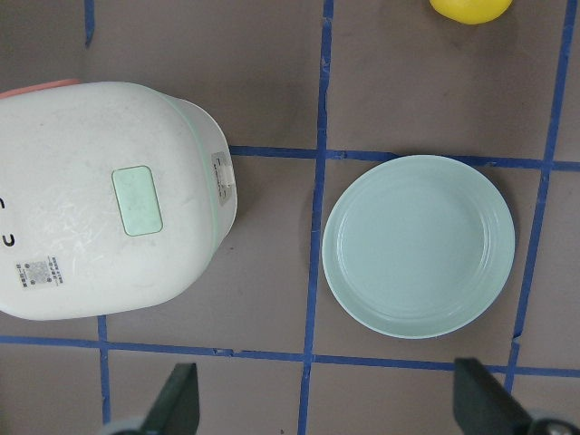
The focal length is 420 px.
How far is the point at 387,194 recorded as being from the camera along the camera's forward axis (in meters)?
0.45

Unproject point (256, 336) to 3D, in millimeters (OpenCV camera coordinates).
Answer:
(-47, 144, 495)

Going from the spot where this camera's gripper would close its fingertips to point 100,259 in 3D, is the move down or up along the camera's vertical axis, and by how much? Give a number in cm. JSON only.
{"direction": "up", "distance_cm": 3.0}

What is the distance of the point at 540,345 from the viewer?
484mm

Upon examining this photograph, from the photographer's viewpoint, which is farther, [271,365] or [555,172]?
[271,365]

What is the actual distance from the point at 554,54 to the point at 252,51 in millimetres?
306

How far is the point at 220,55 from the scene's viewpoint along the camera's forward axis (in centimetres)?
43.3

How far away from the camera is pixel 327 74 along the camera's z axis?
43.3 cm

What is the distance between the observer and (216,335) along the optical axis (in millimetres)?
497

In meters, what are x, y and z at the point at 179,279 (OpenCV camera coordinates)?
(-0.081, 0.045, 0.293)

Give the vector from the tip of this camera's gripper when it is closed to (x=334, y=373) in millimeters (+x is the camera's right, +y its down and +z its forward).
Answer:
(36, 130, 341)

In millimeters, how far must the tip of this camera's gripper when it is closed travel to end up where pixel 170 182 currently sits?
168

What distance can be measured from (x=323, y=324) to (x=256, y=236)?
0.13m

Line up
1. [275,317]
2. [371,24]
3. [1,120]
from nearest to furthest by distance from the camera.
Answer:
[1,120] → [371,24] → [275,317]

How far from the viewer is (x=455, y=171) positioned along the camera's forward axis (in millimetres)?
430

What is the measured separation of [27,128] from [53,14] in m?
0.24

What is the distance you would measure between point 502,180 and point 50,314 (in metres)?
0.44

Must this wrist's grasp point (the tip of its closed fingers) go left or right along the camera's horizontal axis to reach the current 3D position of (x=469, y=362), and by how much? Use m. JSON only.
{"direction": "right", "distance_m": 0.048}

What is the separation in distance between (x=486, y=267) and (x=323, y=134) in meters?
0.23

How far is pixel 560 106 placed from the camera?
43.0 cm

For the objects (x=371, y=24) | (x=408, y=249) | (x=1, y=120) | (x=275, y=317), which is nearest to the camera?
(x=1, y=120)

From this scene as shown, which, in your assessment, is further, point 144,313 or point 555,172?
point 144,313

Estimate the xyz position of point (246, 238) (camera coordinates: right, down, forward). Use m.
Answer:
(-0.055, 0.027, 0.472)

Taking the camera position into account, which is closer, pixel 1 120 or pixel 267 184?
pixel 1 120

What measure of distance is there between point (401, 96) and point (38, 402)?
0.57 metres

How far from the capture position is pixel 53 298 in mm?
290

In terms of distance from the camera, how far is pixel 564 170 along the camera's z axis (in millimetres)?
444
